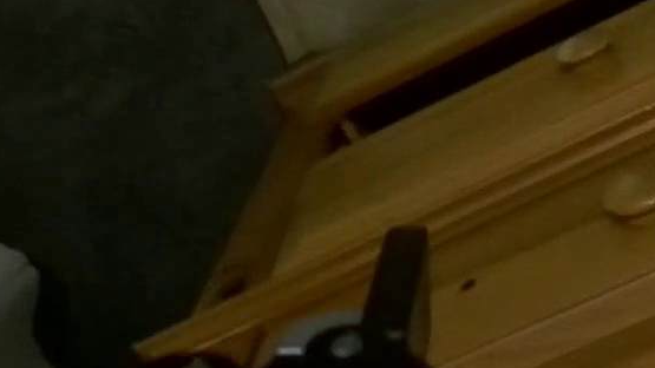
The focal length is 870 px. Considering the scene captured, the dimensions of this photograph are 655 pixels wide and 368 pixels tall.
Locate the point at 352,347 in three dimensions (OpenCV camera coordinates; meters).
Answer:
(0.004, 0.022, 0.117)

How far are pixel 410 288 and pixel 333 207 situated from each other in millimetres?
523

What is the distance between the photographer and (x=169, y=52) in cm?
112.9

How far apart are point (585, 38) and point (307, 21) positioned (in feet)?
1.780

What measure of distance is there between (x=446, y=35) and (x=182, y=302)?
2.158 feet

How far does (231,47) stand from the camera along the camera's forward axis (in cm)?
111.6

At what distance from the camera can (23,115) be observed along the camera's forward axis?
119.0 cm

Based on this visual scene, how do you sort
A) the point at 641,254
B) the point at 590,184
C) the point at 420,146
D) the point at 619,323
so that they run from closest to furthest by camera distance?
the point at 619,323, the point at 641,254, the point at 590,184, the point at 420,146

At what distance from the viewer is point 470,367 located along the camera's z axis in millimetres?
408

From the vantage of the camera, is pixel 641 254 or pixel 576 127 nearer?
pixel 641 254

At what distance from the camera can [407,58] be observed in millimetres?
794

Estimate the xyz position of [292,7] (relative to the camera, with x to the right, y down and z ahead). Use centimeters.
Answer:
(-4.2, -22.0, 109.7)

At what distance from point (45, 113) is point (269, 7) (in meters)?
0.318

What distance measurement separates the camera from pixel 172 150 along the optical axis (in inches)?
46.66

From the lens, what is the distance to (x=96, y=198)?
1228 mm

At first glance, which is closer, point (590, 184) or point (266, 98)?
point (590, 184)

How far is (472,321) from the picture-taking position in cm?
44.4

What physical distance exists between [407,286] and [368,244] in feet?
1.452

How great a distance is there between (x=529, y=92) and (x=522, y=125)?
5.3cm

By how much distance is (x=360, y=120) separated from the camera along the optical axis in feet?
2.727

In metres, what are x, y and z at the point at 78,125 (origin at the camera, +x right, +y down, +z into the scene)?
(-0.309, -0.076, 1.186)

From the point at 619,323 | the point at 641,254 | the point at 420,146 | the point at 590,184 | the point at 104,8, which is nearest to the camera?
the point at 619,323

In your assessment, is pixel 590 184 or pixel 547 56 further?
pixel 547 56
